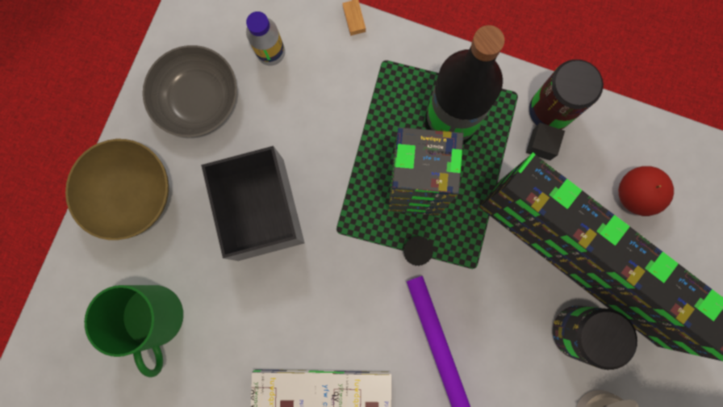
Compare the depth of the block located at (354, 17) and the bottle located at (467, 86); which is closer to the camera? the bottle
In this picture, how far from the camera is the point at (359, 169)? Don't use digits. eighty-seven centimetres
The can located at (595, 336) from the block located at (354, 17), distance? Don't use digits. fifty-six centimetres
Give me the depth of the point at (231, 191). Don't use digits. eighty-seven centimetres
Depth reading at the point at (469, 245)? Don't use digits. eighty-five centimetres
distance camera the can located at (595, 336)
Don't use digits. seventy-two centimetres
